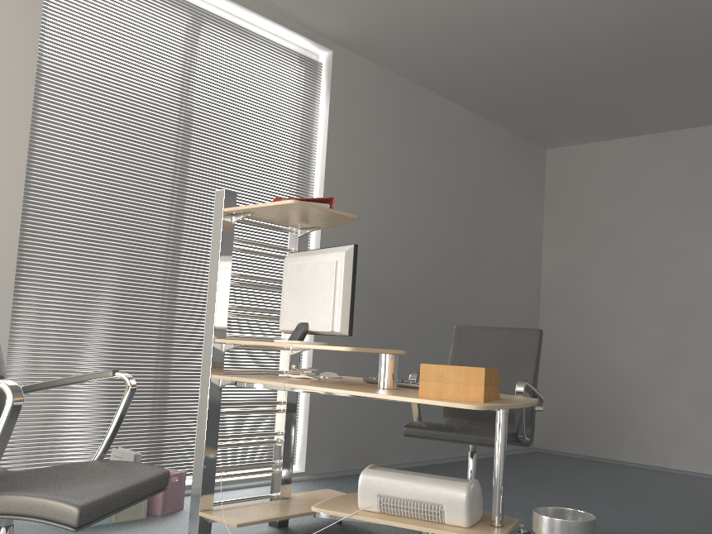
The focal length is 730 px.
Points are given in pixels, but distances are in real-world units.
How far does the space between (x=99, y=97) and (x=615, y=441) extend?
5.18m

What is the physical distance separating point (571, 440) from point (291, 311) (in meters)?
4.51

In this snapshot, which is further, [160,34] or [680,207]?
[680,207]

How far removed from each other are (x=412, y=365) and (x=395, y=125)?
73.1 inches

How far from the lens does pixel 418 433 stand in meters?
3.43

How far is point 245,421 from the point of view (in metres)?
4.54

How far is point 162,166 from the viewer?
13.6 ft

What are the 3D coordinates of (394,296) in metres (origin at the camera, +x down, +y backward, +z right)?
(0.22, -5.55, 0.29)

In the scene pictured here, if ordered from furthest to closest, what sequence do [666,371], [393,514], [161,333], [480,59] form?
[666,371] > [480,59] > [161,333] > [393,514]

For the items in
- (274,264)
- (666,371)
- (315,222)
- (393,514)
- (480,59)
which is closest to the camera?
(393,514)

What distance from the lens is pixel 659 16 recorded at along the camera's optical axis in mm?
4470

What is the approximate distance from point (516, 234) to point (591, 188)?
0.87 metres

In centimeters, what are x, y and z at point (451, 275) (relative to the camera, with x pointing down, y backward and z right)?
(7, -612, 80)

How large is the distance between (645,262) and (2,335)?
532 centimetres

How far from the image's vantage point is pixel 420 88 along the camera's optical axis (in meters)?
5.86

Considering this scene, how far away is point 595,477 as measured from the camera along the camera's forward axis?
5668mm

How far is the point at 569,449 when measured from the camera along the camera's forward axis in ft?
22.4

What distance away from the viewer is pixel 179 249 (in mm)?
4227

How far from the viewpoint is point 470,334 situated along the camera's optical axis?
3.99 metres

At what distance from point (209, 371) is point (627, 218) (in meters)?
4.80

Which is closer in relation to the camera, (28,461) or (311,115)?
(28,461)

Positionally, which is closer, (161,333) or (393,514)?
(393,514)

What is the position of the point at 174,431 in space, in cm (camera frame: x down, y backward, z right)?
(94, -416, -104)
